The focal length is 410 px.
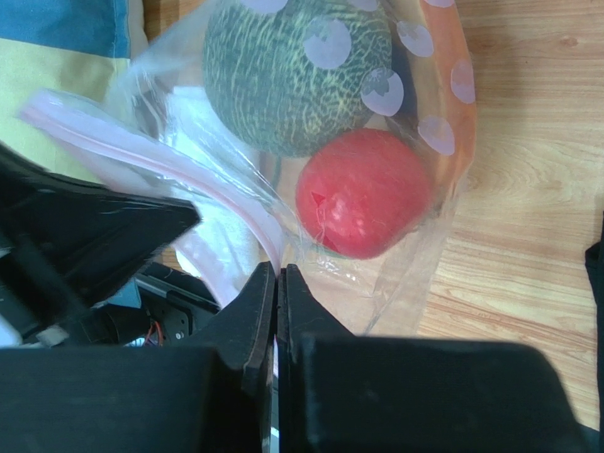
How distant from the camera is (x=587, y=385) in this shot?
30.2 centimetres

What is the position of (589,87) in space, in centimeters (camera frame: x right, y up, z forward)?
(17.9, 8.7, 26.3)

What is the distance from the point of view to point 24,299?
170 mm

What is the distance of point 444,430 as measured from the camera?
30 mm

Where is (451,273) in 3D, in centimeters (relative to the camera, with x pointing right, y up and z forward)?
(12.0, -3.8, 33.5)

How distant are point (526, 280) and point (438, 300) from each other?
0.222 ft

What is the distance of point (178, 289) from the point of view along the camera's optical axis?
0.531 meters

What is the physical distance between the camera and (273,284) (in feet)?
0.392

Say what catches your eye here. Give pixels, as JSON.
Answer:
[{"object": "red tomato", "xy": [365, 193]}, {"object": "round bumpy green vegetable", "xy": [294, 71]}]

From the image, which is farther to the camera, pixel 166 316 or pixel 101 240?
pixel 166 316

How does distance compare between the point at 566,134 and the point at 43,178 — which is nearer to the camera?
the point at 43,178

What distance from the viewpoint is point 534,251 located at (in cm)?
29.9

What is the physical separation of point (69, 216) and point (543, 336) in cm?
32.5

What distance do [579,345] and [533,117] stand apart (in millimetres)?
163

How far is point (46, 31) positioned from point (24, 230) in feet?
0.948

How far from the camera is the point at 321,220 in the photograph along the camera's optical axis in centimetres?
21.3

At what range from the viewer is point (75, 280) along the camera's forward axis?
0.192 m

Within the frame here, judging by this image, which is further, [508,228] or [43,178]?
[508,228]
